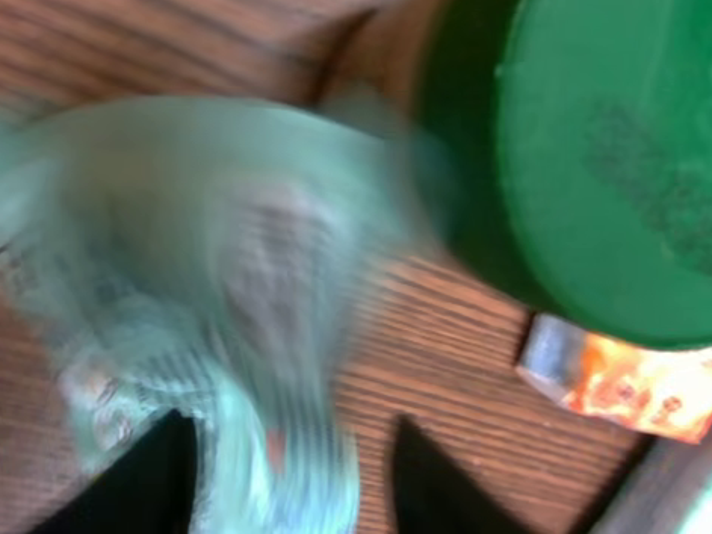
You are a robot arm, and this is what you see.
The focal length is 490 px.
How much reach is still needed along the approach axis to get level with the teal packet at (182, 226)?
About 1.7 inches
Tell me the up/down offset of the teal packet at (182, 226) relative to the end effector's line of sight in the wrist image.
1.0 inches up
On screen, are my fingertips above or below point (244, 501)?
Above
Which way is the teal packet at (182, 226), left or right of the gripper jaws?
Left
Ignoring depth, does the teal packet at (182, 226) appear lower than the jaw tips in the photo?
No
